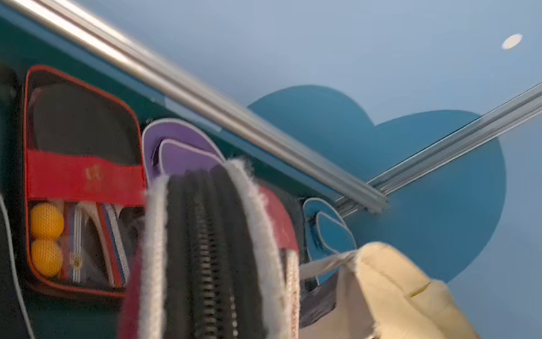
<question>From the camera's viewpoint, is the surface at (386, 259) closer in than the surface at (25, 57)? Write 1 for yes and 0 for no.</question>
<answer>1</answer>
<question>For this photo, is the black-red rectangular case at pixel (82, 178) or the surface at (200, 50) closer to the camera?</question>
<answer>The black-red rectangular case at pixel (82, 178).</answer>
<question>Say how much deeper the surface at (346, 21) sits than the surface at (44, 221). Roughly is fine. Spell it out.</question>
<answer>Twelve inches.</answer>
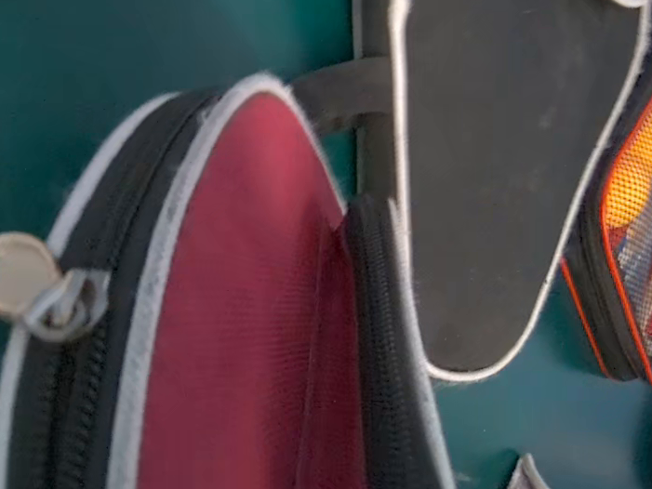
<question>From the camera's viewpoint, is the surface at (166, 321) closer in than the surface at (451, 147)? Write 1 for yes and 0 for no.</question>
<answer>1</answer>
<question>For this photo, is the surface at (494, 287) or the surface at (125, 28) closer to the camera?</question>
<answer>The surface at (125, 28).</answer>
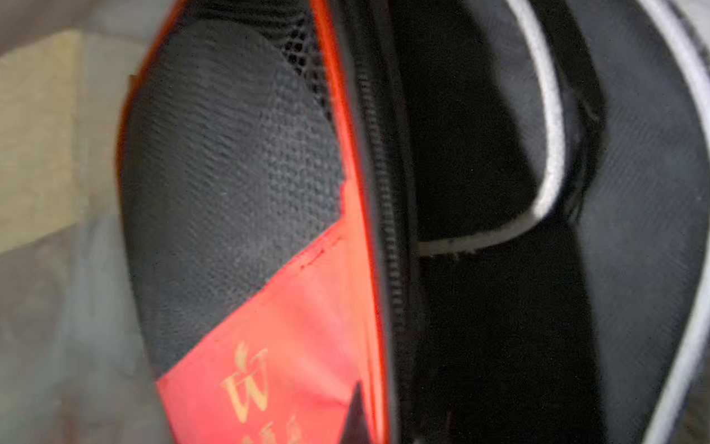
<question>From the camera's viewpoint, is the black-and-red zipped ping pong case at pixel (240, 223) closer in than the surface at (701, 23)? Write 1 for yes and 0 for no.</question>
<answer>0</answer>
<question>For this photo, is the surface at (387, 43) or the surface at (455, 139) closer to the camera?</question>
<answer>The surface at (387, 43).</answer>
